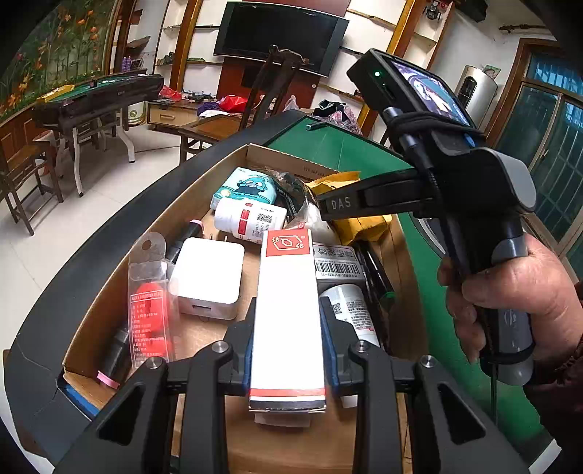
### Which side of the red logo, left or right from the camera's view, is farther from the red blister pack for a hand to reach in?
right

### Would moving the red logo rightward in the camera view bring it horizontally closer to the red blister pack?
no

